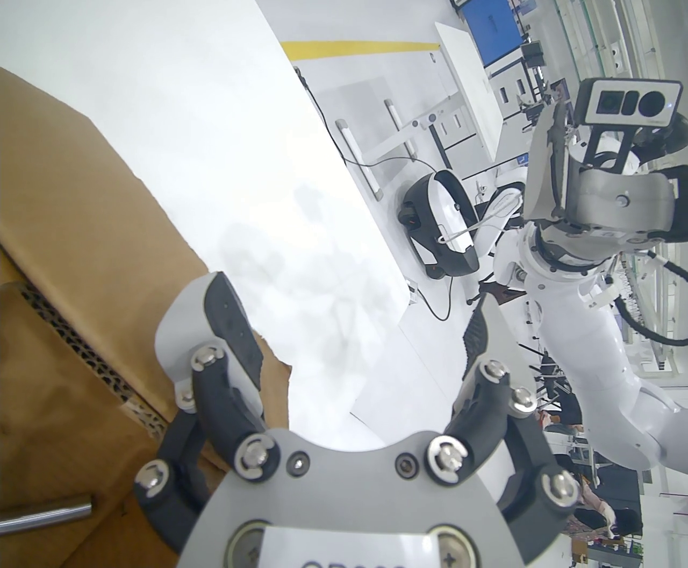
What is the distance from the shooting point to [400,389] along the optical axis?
150.9 cm

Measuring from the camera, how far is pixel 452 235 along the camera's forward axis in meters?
1.577

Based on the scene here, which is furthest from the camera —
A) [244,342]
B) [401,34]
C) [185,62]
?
[401,34]

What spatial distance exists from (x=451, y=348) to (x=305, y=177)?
1.954 metres

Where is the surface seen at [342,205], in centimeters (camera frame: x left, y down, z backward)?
(1.3, -12.8, -41.6)

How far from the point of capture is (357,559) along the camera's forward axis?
44 mm

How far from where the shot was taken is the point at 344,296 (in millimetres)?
386

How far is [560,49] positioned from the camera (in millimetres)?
4040

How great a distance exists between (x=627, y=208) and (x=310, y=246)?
1.012 feet

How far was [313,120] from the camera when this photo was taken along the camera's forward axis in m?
0.396

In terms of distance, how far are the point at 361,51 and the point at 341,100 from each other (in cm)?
65.1

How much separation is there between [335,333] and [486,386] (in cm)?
29.3

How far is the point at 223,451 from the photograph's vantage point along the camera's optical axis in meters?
0.063

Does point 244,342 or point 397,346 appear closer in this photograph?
point 244,342

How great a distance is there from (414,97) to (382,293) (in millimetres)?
2582

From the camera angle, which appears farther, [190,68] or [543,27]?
[543,27]

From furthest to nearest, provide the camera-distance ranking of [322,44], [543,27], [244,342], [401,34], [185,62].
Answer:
[543,27] > [401,34] > [322,44] > [185,62] > [244,342]

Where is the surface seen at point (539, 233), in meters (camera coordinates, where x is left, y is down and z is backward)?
(-0.174, -0.047, -0.232)

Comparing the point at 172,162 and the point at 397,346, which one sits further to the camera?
the point at 397,346

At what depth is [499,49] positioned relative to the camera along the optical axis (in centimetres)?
418.0

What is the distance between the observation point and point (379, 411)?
1370mm

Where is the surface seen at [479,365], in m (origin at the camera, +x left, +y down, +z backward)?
(-0.043, 0.027, -0.084)

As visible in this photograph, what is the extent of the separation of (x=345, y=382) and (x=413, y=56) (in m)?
3.253
